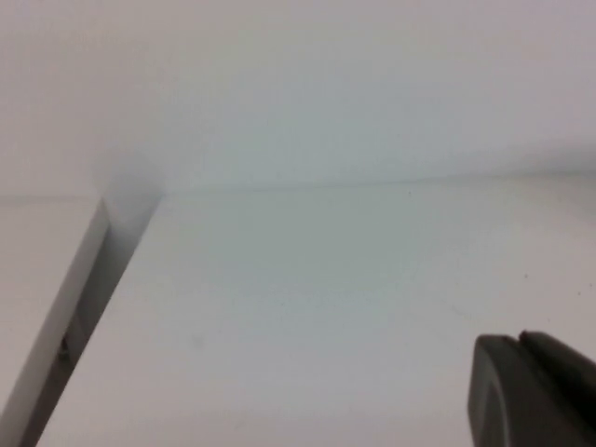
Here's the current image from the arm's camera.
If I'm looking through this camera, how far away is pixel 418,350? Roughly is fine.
406 millimetres.
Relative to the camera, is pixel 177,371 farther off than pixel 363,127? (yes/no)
No.
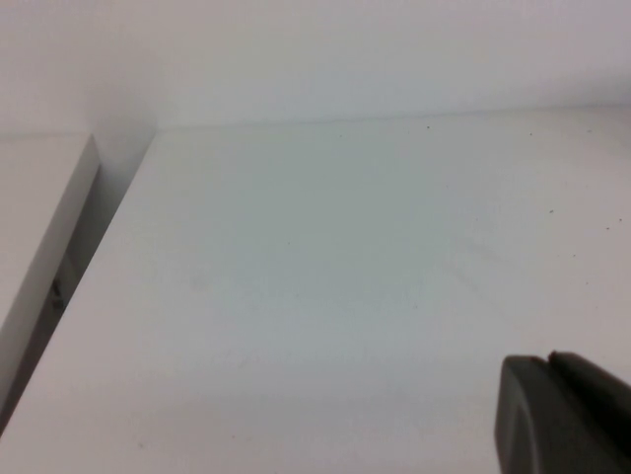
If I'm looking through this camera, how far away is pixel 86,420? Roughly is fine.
331 millimetres.
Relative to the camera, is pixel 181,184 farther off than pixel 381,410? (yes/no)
Yes.
